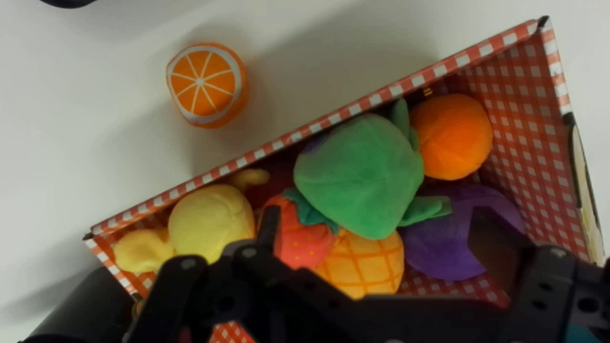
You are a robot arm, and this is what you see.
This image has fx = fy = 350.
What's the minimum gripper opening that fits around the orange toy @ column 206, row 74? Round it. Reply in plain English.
To grasp the orange toy @ column 206, row 74, the gripper must open about 2 in.
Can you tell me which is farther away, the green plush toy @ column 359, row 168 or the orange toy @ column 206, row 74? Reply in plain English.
Ranking the green plush toy @ column 359, row 168 and the orange toy @ column 206, row 74 by depth, the farther comes out as the orange toy.
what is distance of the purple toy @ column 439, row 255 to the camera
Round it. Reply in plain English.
Relative to the camera, the purple toy @ column 439, row 255 sits at a depth of 9 in.
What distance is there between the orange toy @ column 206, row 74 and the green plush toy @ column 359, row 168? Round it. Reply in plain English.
Straight-line distance, the orange toy @ column 206, row 74 to the green plush toy @ column 359, row 168: 5 in.
